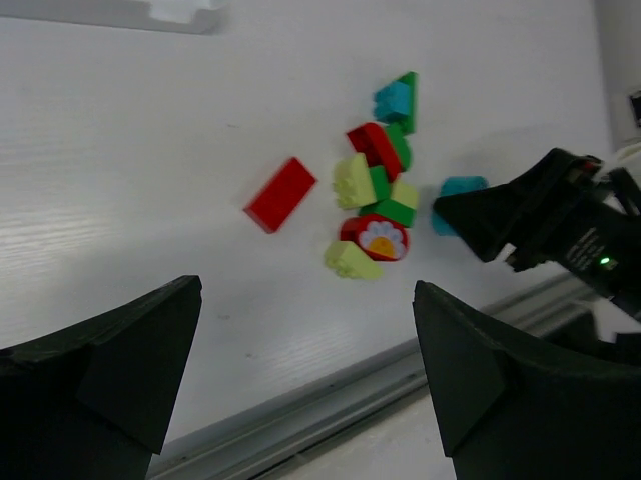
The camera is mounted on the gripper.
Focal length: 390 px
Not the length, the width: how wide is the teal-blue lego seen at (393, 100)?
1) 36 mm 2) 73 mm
1
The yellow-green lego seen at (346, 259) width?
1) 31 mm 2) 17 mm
1
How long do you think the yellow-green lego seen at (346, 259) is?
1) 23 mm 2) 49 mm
2
